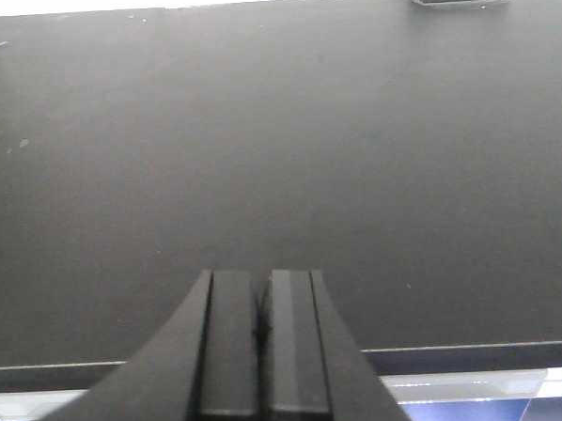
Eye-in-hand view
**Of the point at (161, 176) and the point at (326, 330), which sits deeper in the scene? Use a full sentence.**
As for the point at (161, 176) and the point at (326, 330), the farther away is the point at (161, 176).

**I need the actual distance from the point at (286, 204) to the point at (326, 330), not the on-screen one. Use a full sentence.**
A straight line from the point at (286, 204) to the point at (326, 330) would be 0.26 meters long.

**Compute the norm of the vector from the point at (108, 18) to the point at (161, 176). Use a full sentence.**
Going straight from the point at (108, 18) to the point at (161, 176) covers 0.59 meters.

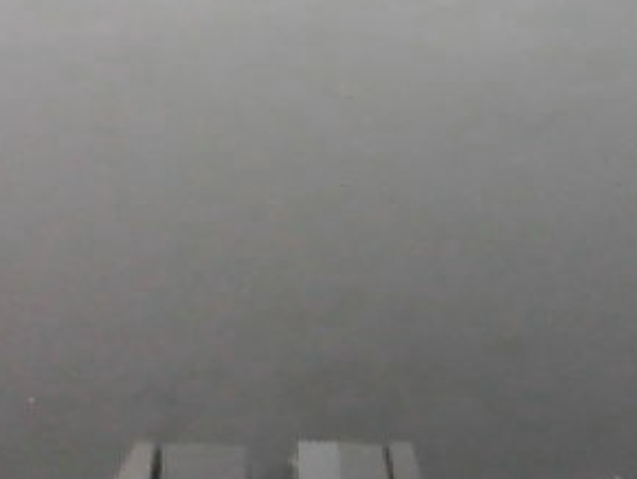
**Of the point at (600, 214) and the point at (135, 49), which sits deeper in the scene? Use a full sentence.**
As for the point at (600, 214) and the point at (135, 49), the farther away is the point at (135, 49).

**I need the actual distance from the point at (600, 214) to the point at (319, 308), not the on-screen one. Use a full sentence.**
A straight line from the point at (600, 214) to the point at (319, 308) would be 0.11 meters long.

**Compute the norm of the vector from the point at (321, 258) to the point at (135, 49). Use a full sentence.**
Going straight from the point at (321, 258) to the point at (135, 49) covers 0.19 meters.

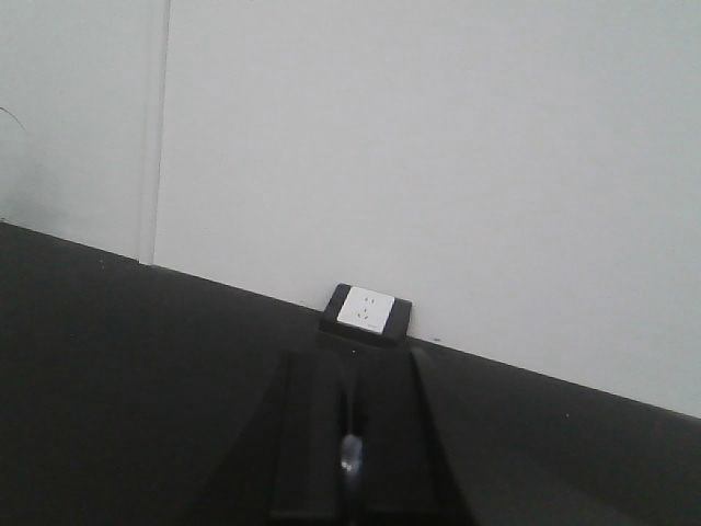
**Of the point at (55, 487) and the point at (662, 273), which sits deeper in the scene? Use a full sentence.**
As for the point at (55, 487) and the point at (662, 273), the farther away is the point at (662, 273).

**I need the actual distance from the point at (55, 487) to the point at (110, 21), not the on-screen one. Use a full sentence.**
A straight line from the point at (55, 487) to the point at (110, 21) would be 0.89 meters long.

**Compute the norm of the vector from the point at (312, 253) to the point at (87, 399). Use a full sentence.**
Going straight from the point at (312, 253) to the point at (87, 399) covers 0.49 meters.

